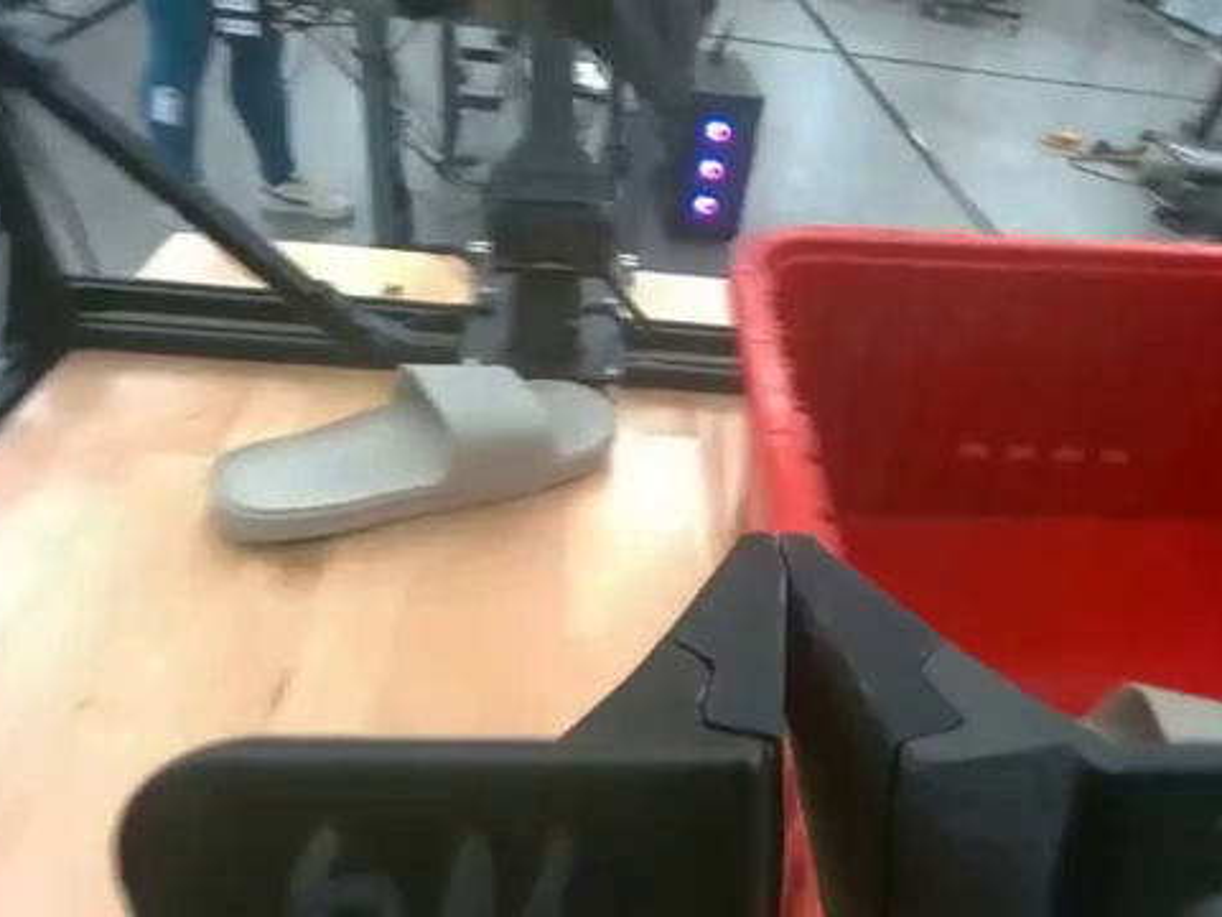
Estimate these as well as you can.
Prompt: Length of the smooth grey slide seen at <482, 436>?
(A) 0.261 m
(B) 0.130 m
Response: (A) 0.261 m

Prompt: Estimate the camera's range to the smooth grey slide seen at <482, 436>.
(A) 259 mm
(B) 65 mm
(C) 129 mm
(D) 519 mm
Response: (D) 519 mm

